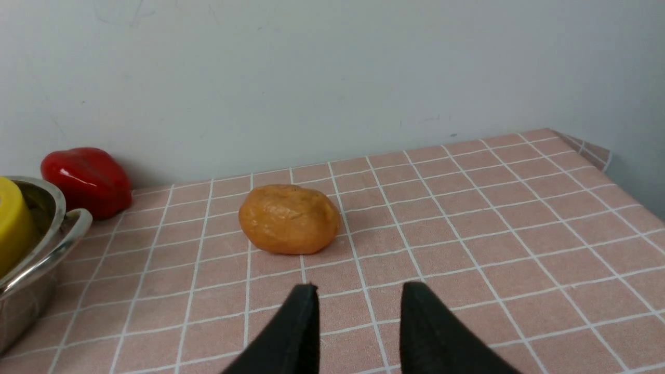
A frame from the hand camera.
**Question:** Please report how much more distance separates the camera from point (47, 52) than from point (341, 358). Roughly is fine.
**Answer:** Roughly 170 mm

